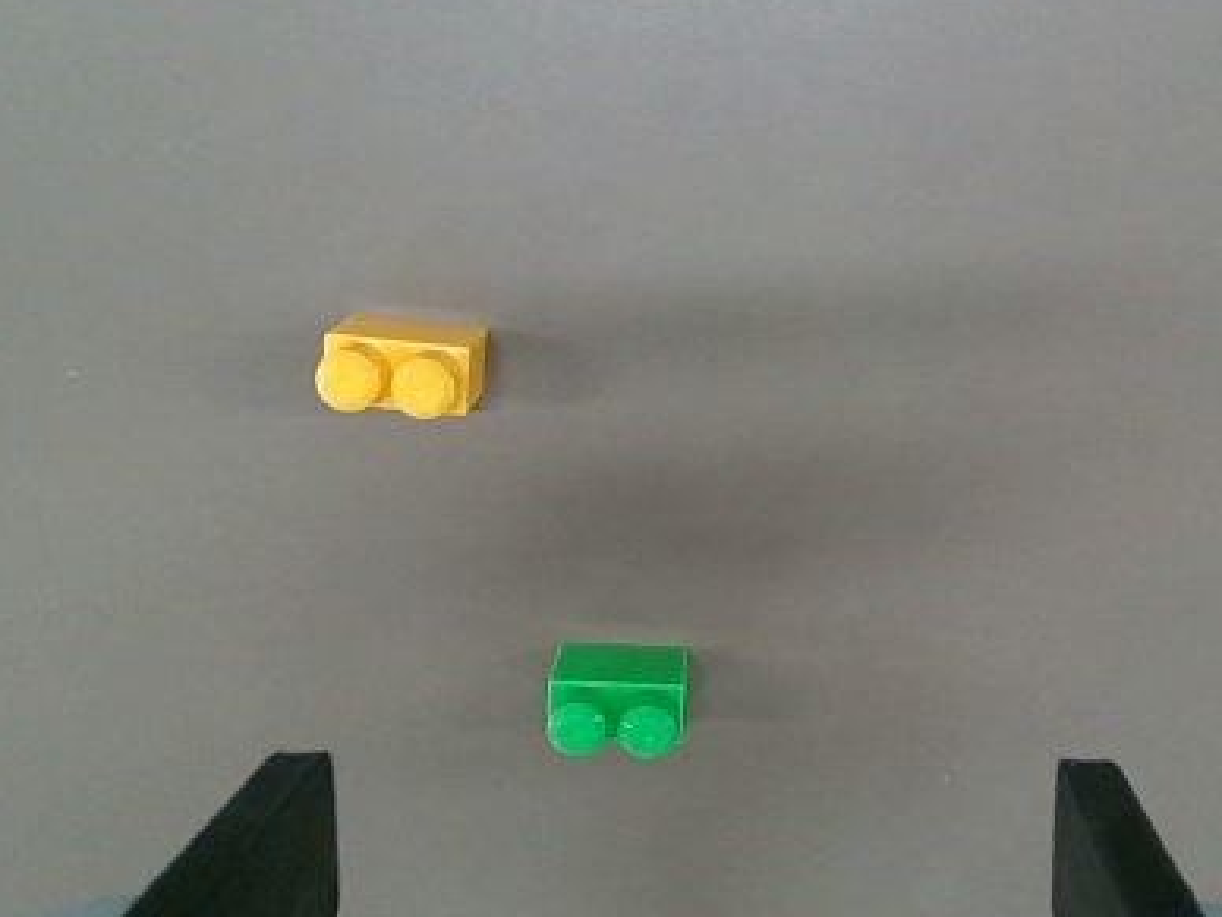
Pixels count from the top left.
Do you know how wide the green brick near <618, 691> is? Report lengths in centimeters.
6.2 centimeters
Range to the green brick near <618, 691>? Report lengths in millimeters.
561 millimeters
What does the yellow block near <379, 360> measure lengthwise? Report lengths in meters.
0.066 meters
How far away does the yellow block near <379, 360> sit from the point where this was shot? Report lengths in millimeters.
519 millimeters
